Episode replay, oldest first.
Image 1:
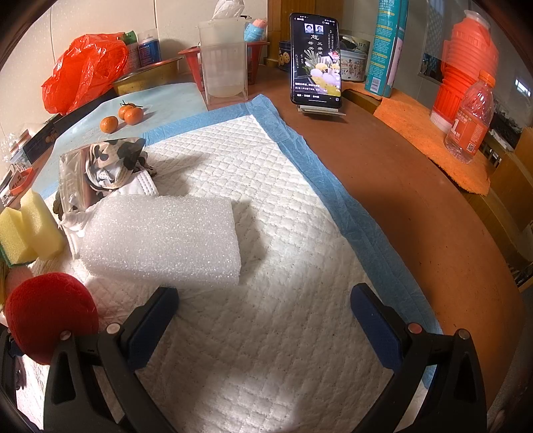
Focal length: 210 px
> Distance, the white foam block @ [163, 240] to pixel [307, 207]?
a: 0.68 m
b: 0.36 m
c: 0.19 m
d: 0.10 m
d: 0.10 m
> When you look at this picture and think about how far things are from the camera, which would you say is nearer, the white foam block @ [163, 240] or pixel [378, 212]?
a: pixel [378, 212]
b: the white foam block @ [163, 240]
b: the white foam block @ [163, 240]
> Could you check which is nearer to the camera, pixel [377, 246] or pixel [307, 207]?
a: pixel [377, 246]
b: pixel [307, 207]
a: pixel [377, 246]
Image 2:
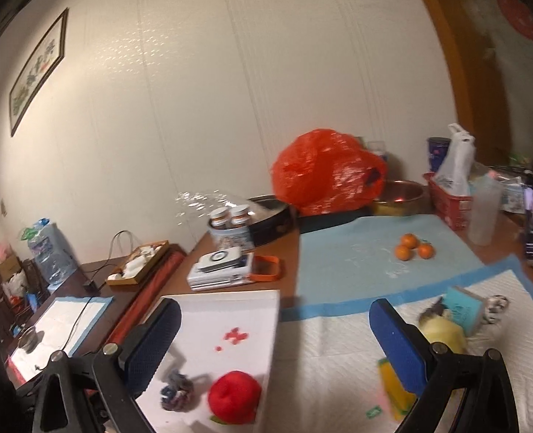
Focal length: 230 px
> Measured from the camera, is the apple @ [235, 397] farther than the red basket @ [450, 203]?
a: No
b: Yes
a: No
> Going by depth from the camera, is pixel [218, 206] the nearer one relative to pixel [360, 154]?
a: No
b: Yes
a: No
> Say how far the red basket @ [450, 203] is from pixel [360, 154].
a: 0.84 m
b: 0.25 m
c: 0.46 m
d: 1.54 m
b: 0.25 m
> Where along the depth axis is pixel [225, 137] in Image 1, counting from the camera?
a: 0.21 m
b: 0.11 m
a: 0.21 m
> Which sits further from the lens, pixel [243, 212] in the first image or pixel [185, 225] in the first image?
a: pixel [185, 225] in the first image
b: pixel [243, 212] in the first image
b: pixel [243, 212] in the first image
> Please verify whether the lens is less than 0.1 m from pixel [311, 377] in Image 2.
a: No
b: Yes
a: No
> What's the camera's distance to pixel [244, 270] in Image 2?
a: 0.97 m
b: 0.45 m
b: 0.45 m
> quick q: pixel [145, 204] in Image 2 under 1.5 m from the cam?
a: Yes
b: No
a: Yes
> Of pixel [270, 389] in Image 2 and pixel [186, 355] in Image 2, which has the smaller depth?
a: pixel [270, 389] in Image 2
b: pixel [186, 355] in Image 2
a: pixel [270, 389] in Image 2
